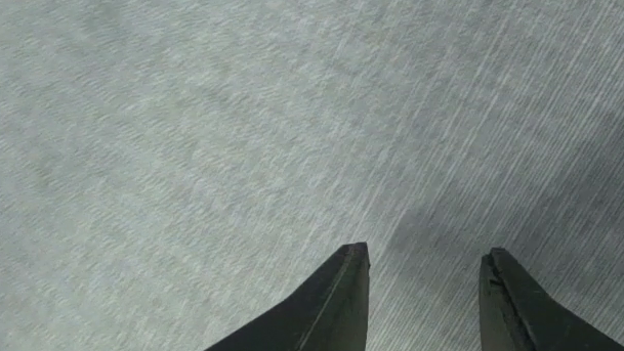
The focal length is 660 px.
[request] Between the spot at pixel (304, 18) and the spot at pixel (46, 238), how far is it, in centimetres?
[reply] 11.8 centimetres
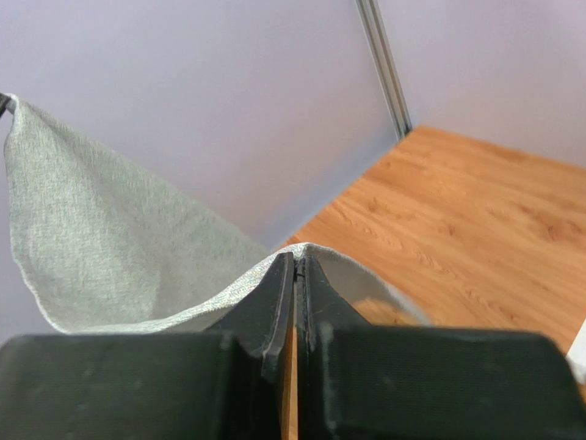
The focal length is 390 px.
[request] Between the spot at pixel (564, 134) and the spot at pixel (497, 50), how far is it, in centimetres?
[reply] 19.2 centimetres
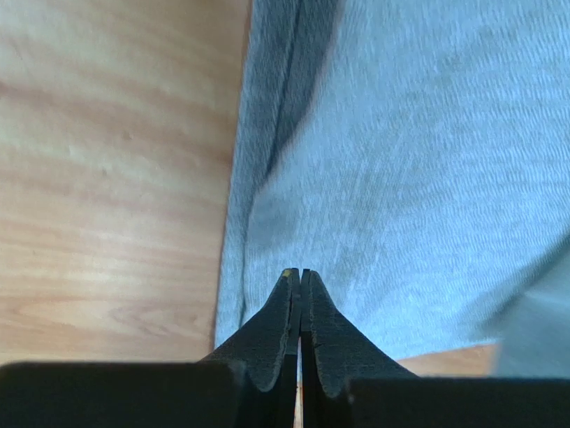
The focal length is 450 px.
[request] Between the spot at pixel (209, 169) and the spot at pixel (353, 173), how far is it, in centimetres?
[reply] 4.3 centimetres
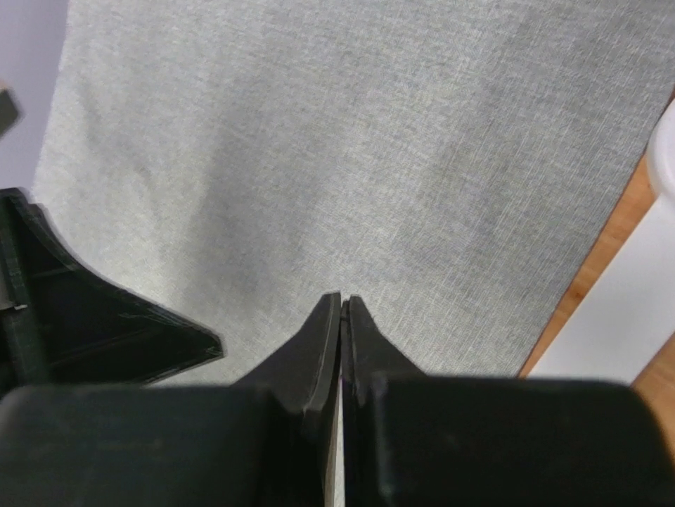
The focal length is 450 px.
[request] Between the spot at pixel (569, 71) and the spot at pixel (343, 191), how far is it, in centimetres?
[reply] 12.1 centimetres
